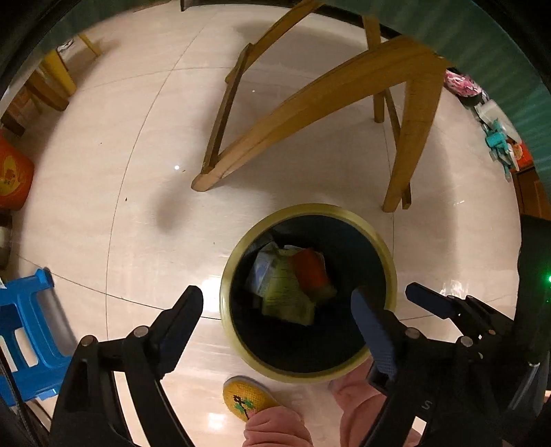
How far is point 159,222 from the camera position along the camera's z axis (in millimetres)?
450

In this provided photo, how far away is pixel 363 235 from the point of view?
0.263 metres

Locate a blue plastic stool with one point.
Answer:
(24, 326)

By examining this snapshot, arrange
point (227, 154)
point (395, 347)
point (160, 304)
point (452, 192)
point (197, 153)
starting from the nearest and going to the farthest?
point (395, 347) → point (227, 154) → point (160, 304) → point (197, 153) → point (452, 192)

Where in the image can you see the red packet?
(308,268)

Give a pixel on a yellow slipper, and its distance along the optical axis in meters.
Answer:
(248,398), 0.373 meters

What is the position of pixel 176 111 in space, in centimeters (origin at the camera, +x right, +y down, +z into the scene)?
(-28.2, -35.1, 49.0)

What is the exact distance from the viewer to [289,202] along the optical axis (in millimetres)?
495

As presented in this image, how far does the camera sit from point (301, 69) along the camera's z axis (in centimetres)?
57.0

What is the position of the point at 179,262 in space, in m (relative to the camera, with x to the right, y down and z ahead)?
(-0.215, 0.066, 0.446)

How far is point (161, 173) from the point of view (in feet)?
1.519

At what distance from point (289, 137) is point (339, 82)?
0.415 meters

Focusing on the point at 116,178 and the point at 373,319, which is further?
the point at 116,178

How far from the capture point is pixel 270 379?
43.3cm

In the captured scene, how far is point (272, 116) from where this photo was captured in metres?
0.193

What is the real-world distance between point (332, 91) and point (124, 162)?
0.560 m

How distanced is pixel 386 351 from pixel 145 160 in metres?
0.602

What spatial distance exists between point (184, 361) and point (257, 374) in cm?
18.0

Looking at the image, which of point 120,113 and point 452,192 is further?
point 452,192

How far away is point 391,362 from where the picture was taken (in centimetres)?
6.1
